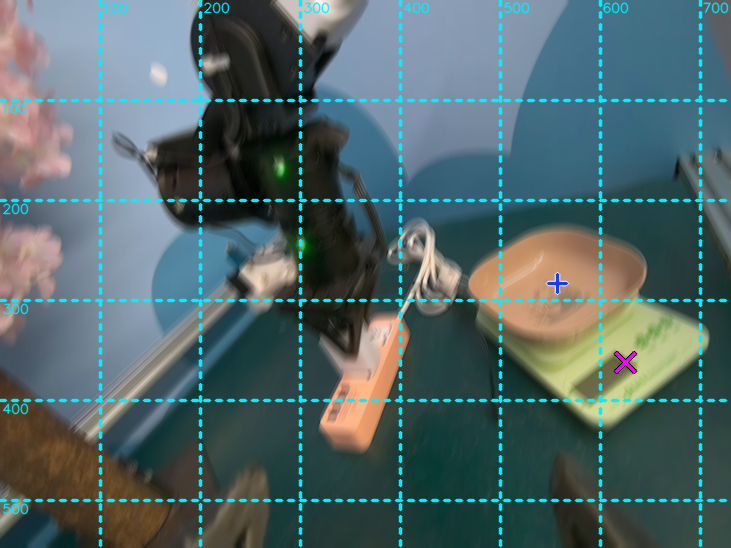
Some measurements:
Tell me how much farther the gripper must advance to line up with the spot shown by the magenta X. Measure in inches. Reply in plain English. Projected onto the approach axis, the distance from the fingertips to the spot shown by the magenta X comes to 6.4 inches.
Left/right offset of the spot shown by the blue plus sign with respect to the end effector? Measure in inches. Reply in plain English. The lateral offset of the spot shown by the blue plus sign from the gripper fingertips is 6.3 inches right.
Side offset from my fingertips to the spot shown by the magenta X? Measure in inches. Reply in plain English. To line the gripper up with the spot shown by the magenta X, it needs to move 7.4 inches right.
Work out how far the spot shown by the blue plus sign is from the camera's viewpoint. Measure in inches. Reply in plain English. In this image, the depth of the spot shown by the blue plus sign is roughly 14.2 inches.
